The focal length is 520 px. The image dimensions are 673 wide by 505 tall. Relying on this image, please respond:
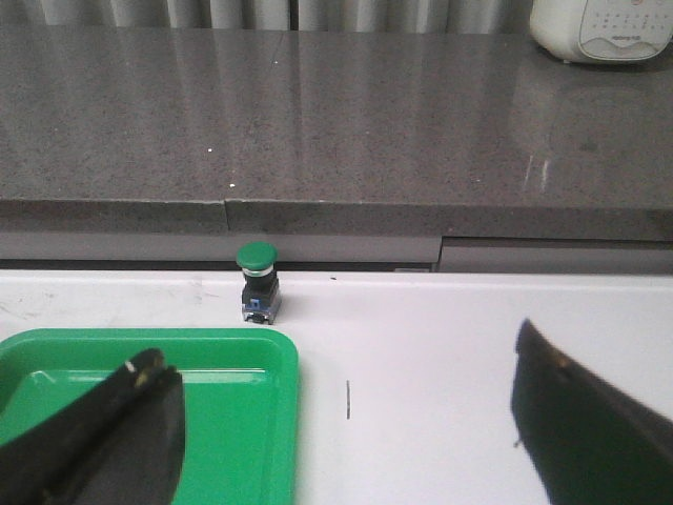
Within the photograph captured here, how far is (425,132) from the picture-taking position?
2.156ft

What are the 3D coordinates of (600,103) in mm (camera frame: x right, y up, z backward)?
(380, 194, -741)

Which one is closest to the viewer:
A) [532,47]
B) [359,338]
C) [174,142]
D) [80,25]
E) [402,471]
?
[402,471]

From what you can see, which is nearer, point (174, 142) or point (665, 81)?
point (174, 142)

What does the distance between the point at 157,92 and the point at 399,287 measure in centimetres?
46.2

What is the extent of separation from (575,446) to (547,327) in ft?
1.500

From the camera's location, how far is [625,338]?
0.502 metres

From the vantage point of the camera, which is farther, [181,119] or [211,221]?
[181,119]

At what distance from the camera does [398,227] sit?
0.537 meters

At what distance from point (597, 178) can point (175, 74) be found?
24.38 inches

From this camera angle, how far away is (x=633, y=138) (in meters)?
0.653

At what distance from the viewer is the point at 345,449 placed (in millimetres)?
404

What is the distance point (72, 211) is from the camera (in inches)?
20.64

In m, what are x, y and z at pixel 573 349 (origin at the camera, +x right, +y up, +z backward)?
(0.225, -0.103, -0.489)

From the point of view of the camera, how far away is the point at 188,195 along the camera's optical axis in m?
0.525

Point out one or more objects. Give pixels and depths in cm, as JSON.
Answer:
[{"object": "white table", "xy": [442, 337], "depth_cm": 50.0}]

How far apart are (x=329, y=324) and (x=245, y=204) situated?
14.7 centimetres

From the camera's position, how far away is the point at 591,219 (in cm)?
52.6
